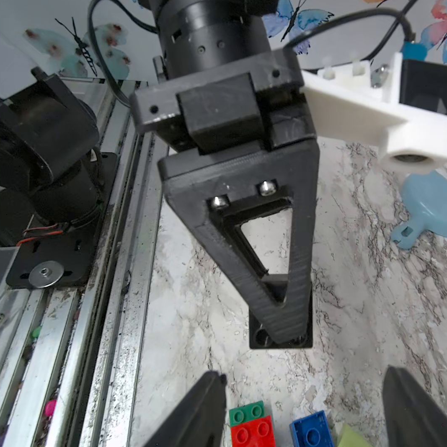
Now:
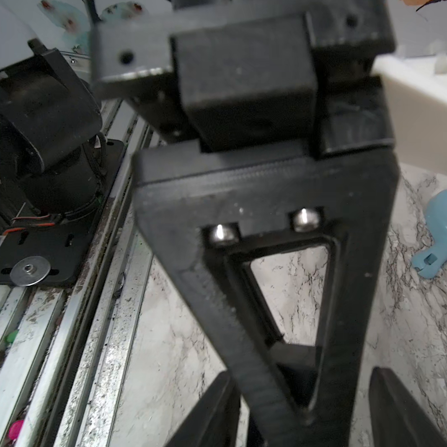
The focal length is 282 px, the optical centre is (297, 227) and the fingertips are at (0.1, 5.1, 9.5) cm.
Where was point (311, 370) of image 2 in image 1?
[284, 283]
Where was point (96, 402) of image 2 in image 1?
[117, 382]
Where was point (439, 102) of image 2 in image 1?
[349, 101]
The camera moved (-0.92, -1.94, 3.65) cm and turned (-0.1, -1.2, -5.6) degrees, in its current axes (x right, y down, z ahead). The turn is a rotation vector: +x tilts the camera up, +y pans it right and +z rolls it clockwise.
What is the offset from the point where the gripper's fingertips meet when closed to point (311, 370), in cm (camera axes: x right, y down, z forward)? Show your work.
Match in image 1: (284, 283)
Lens distortion: small
With the camera's turn undone = (284, 283) rotated by (0.1, 1.2, 5.6) degrees = (285, 281)
Parallax in y = 281 - 370 = -89 px
Pixels from centre = 281 - 227 = 54 px
Depth = (focal length * move down - pixels from centre * move ahead) / parallax = (282 * (-1.94) - 54 * 3.65) / (-89) = (-547.08 - 197.1) / (-89) = -744.18 / (-89) = 8.4 cm
Right of the camera ≈ 0.4 cm
Down from the camera ≈ 4.0 cm
From the fingertips = (right, down, depth) - fingertips = (0.4, 4.0, 8.4) - (0.1, 5.1, 9.5) = (0.3, -1.1, -1.1) cm
Is that point where the fingertips would close? maybe
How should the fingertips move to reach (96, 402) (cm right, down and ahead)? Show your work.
Match in image 1: (117, 382)
Lens distortion: small
With the camera's turn undone = (117, 382) rotated by (0.1, 1.2, 5.6) degrees = (111, 362)
Parallax in y = 362 - 402 = -40 px
Pixels from centre = 362 - 227 = 135 px
Depth = (focal length * move down - pixels from centre * move ahead) / parallax = (282 * (-1.94) - 135 * 3.65) / (-40) = (-547.08 - 492.75) / (-40) = -1039.83 / (-40) = 26.0 cm
Right of the camera ≈ -18.6 cm
Down from the camera ≈ 15.1 cm
From the fingertips = (right, down, depth) - fingertips = (-18.6, 15.1, 26.0) - (0.1, 5.1, 9.5) = (-18.7, 10.0, 16.5) cm
Is that point where the fingertips would close? no
